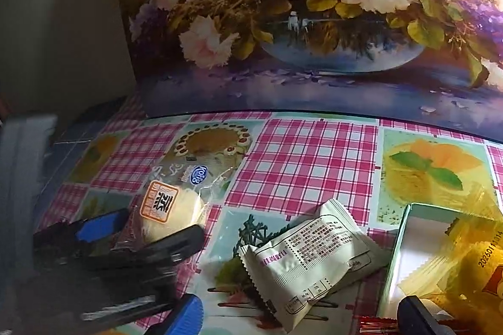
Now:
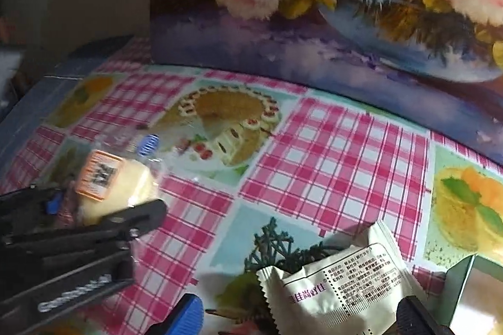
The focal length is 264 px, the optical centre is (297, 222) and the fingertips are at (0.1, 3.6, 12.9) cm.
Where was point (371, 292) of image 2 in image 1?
[324, 250]
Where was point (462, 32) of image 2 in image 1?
[377, 26]
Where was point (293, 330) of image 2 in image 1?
[267, 289]
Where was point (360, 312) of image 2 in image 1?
[316, 266]
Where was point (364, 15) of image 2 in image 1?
[296, 41]
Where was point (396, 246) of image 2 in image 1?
[349, 215]
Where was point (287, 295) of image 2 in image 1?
[259, 261]
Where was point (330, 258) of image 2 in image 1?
[289, 231]
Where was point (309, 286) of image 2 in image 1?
[274, 253]
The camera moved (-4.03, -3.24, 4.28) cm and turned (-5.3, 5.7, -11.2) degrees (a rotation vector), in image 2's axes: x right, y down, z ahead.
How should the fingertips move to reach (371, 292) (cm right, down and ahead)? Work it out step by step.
Same point in image 1: (324, 250)
Lens distortion: small
With the camera's turn undone = (324, 250) rotated by (5.3, -5.7, 11.2) degrees = (294, 228)
Disparity in x = 294 - 371 = -77 px
Pixels from centre = 294 - 297 = -3 px
Depth = (focal length × move right - pixels from centre × move ahead) / disparity = (264 × (-4.03) - (-3) × 4.28) / (-77) = (-1063.92 - (-12.84)) / (-77) = -1051.08 / (-77) = 13.7 cm
Right of the camera ≈ 4.0 cm
Down from the camera ≈ 3.8 cm
From the fingertips = (right, down, depth) - fingertips = (4.0, 3.8, 13.7) - (0.1, 3.6, 12.9) = (3.9, 0.2, 0.8) cm
Between the fingers? maybe
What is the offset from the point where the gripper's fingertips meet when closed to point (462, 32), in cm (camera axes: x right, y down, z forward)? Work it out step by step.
Same point in image 1: (377, 26)
Lens distortion: too large to triangulate
Depth by eye ≈ 14.0 cm
Right of the camera ≈ 13.4 cm
Down from the camera ≈ -15.4 cm
From the fingertips = (right, down, depth) - fingertips = (13.4, -15.4, 14.0) - (0.1, 3.6, 12.9) = (13.3, -19.0, 1.1) cm
Between the fingers? no
